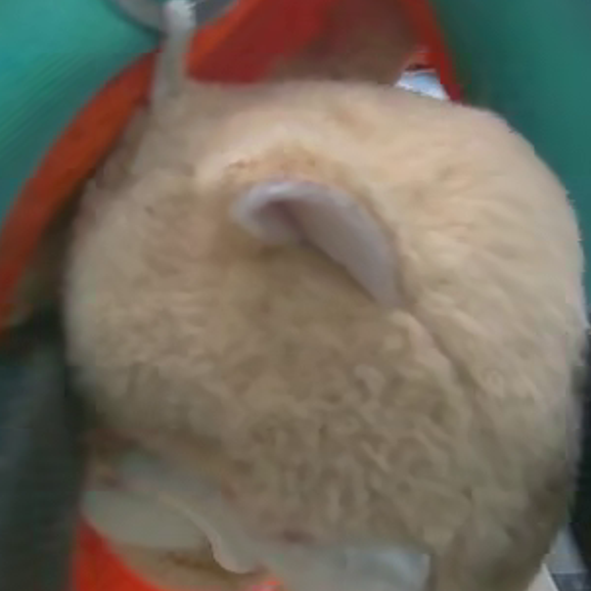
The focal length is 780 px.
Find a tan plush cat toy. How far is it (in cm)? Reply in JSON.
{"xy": [327, 316], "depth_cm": 7.1}
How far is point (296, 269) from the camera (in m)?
0.072
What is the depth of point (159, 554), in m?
0.094
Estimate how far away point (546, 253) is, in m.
0.075
